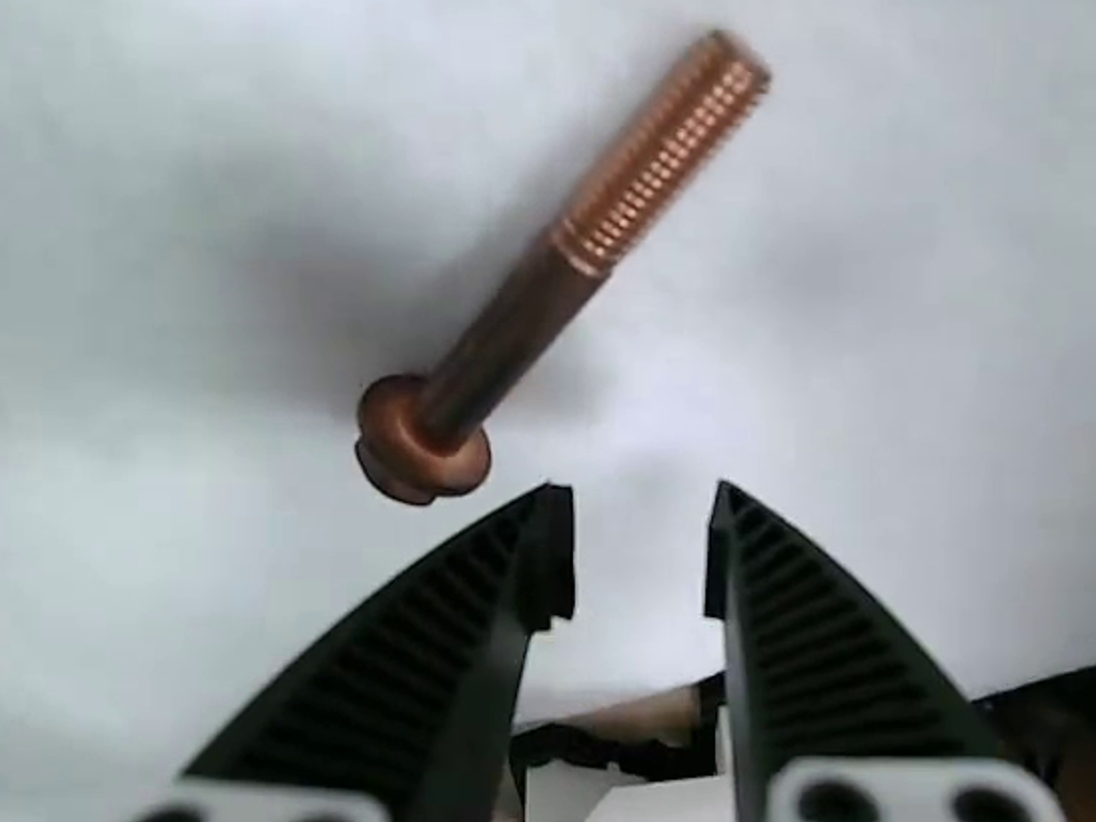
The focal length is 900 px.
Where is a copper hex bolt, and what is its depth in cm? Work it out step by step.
Location: (425, 446)
Endpoints: (376, 487), (769, 72)
Apparent span = sqrt((769 - 376)^2 + (487 - 72)^2) = 572 px
Real span ≈ 7.8 cm
Depth = focal length * real span / apparent span = 900 * 7.8 / 572 = 12.3 cm
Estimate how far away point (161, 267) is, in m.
0.12
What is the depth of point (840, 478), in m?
0.16
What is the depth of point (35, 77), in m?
0.10
